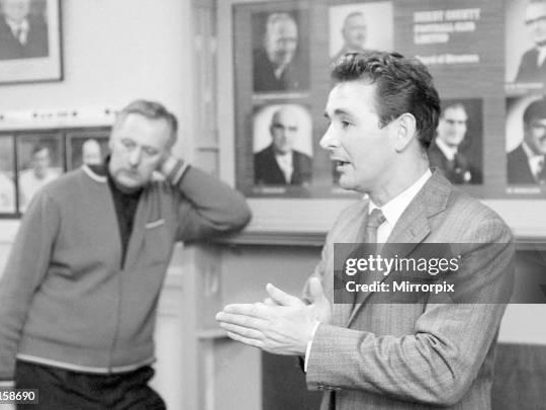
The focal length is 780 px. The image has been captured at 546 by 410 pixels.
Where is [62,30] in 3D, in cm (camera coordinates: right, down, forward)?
(-76, -63, 282)

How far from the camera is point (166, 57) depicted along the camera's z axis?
8.72 ft

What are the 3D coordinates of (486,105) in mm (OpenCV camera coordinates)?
(588, -272, 2143)

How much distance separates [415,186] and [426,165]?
0.18 ft

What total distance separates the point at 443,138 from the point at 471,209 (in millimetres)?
918

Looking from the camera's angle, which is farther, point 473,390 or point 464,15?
point 464,15

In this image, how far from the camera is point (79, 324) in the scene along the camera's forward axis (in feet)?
7.13

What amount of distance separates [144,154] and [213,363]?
772mm

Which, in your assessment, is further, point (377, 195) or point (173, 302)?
point (173, 302)

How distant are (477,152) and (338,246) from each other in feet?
2.67

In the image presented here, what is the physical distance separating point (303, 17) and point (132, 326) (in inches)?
41.5

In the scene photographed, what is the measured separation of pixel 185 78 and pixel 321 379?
1.38m

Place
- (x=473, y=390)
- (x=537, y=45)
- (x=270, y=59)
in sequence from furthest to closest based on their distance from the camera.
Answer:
(x=270, y=59) → (x=537, y=45) → (x=473, y=390)

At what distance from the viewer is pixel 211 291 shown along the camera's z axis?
2.55m

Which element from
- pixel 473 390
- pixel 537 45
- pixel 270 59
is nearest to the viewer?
pixel 473 390

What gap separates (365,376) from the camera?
49.4 inches

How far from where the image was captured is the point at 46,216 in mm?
2143

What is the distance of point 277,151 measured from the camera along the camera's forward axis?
2463 millimetres

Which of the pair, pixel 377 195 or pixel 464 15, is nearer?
pixel 377 195

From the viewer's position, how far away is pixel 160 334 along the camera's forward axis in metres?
2.73

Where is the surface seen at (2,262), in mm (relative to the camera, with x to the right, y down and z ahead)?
(-1031, 220, 2985)

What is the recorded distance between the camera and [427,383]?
1.24 metres

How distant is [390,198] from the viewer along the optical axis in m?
1.42
